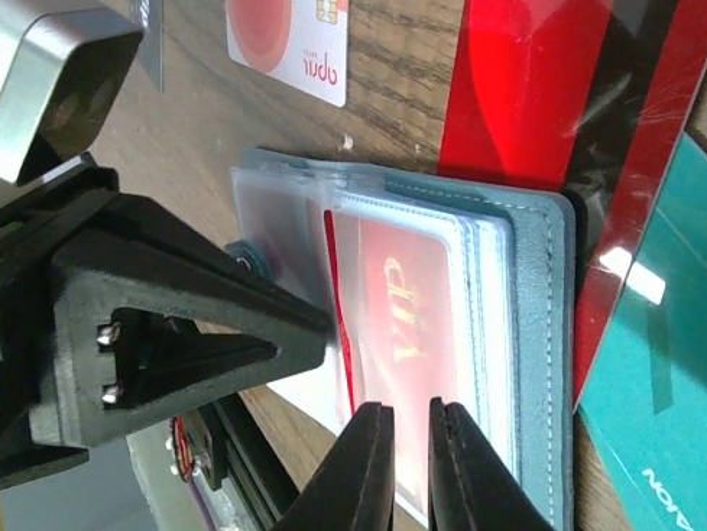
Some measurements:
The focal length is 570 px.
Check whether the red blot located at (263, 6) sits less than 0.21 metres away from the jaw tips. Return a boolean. True
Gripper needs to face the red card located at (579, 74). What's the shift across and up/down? Right by 0.030 metres and up by 0.054 metres.
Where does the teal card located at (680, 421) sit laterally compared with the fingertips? Right by 0.048 metres.
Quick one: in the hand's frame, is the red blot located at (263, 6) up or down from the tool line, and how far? Up by 0.060 metres.
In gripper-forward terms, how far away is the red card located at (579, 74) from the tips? 0.032 metres.
